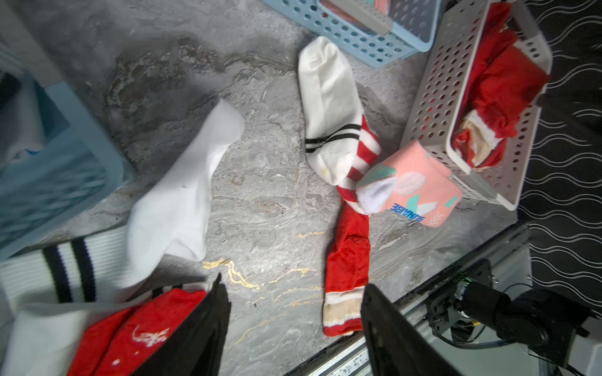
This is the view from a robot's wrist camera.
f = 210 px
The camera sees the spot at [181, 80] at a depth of 22 cm.
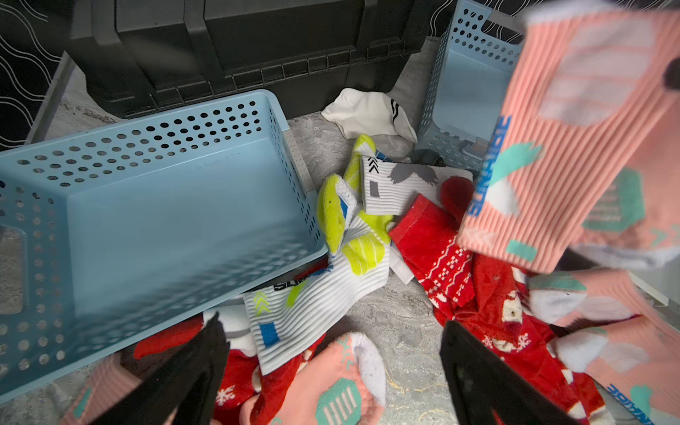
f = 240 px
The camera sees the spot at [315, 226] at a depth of 27 cm.
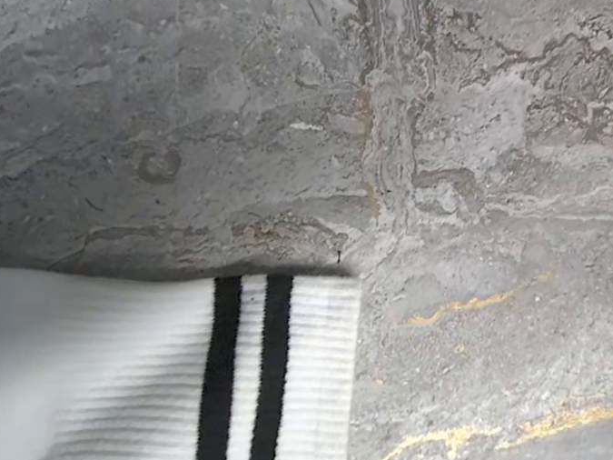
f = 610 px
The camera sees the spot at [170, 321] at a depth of 22 cm.
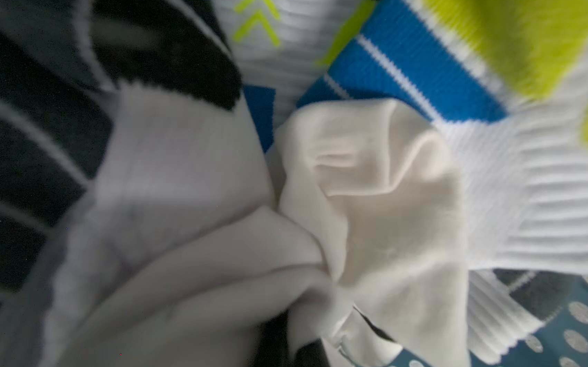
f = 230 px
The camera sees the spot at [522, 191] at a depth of 7 cm.
